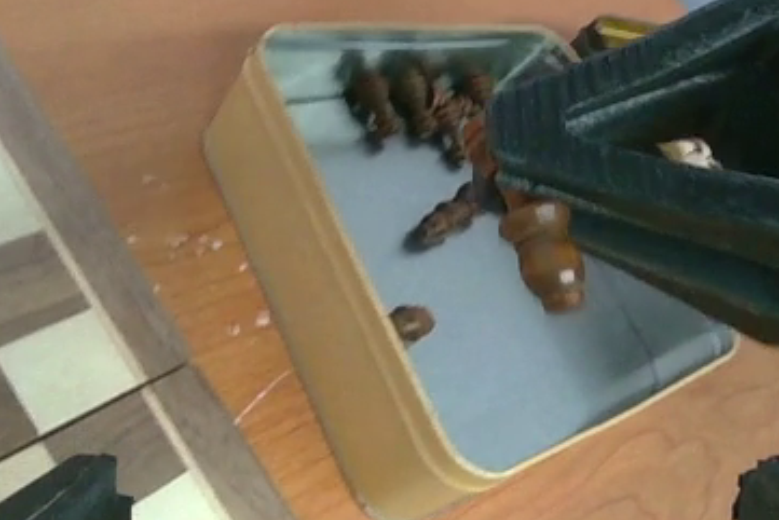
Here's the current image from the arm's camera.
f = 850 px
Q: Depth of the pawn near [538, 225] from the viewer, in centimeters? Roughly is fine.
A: It's about 17 cm away.
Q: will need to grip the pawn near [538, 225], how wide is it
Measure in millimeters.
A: About 13 mm, judging by the image.
